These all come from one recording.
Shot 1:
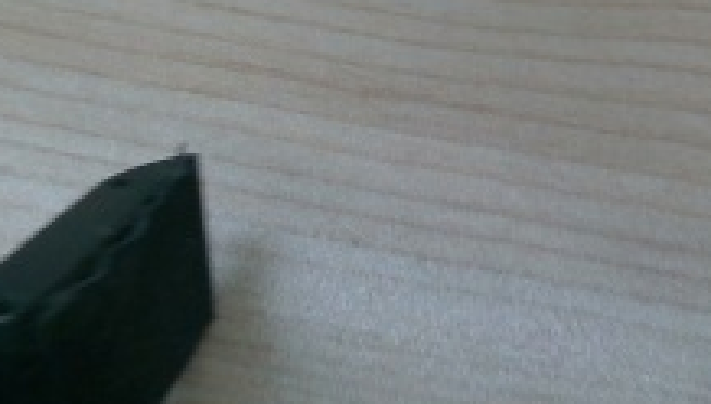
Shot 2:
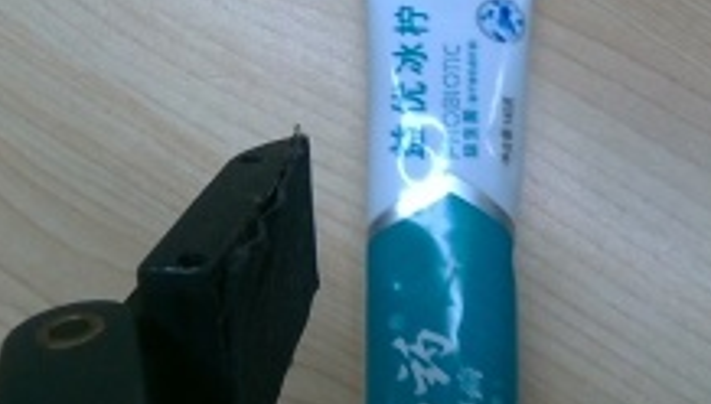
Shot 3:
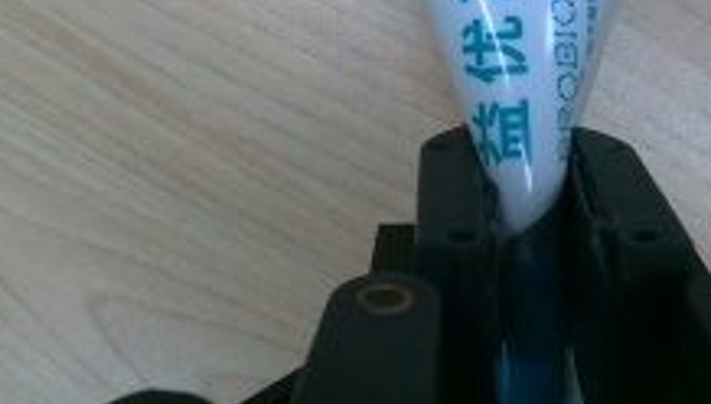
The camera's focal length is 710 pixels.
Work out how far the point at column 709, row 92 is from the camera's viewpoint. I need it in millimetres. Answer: 133
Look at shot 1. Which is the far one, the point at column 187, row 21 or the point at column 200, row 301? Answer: point at column 187, row 21
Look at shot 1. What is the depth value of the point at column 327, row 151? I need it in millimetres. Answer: 112
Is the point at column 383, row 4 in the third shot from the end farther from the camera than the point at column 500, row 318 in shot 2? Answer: No.
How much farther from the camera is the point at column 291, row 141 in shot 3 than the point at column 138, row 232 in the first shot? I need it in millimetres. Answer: 72
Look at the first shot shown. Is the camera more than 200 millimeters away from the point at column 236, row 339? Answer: No.
